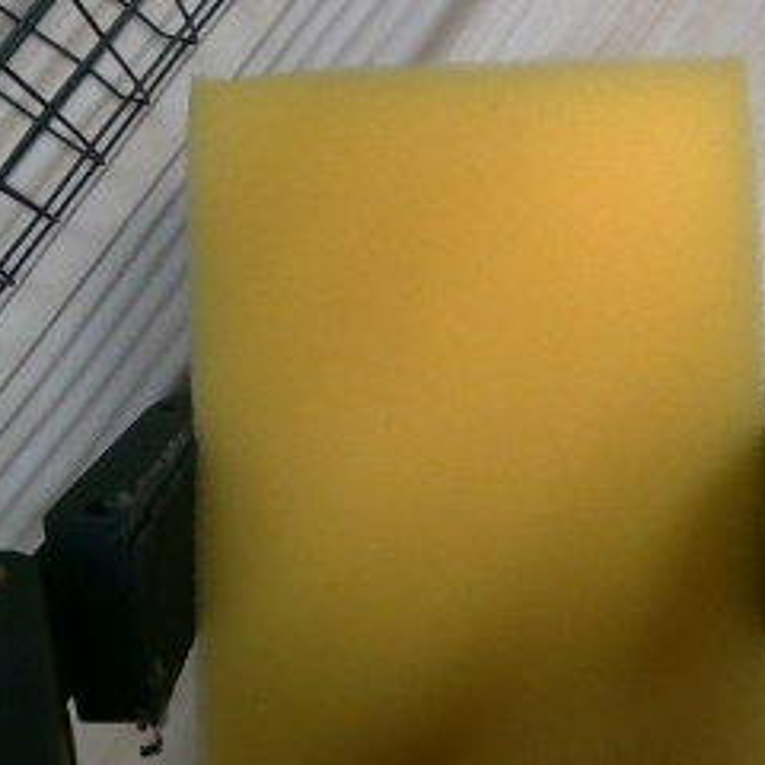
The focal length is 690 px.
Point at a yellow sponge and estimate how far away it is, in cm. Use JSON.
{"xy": [479, 349], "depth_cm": 8.0}
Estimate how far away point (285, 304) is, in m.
0.08
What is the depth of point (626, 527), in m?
0.08
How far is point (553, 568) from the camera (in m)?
0.08
